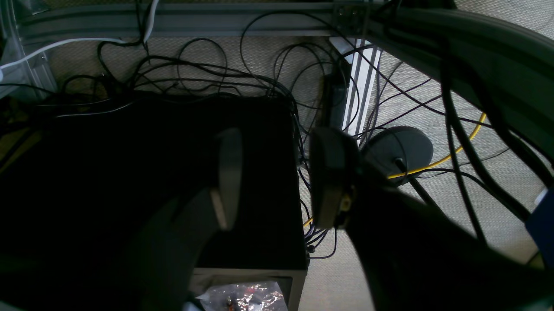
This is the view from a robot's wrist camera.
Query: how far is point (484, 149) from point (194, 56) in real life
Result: about 93.3 cm
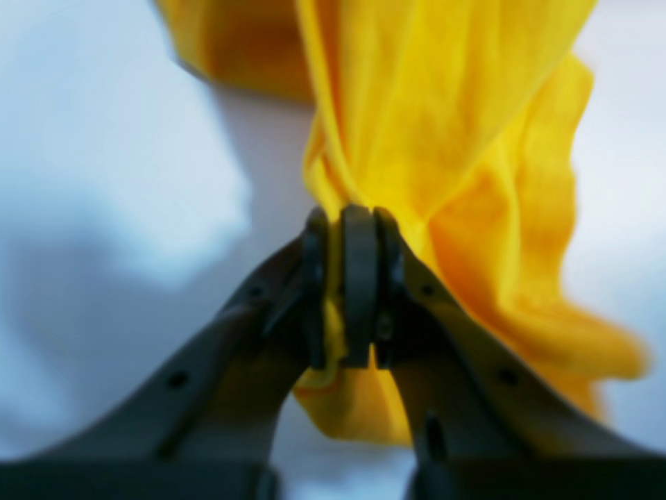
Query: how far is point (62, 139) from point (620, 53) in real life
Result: about 26.1 cm
